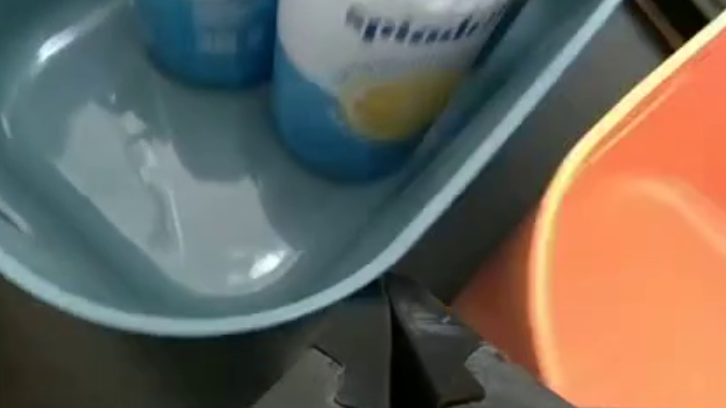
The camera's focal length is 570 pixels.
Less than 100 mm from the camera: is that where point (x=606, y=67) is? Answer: no
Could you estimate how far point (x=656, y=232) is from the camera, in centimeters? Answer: 24.8
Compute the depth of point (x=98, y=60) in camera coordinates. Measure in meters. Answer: 0.228
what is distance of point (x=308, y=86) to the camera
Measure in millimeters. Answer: 176
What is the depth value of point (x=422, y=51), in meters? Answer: 0.147
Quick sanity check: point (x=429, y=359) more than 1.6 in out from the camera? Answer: yes
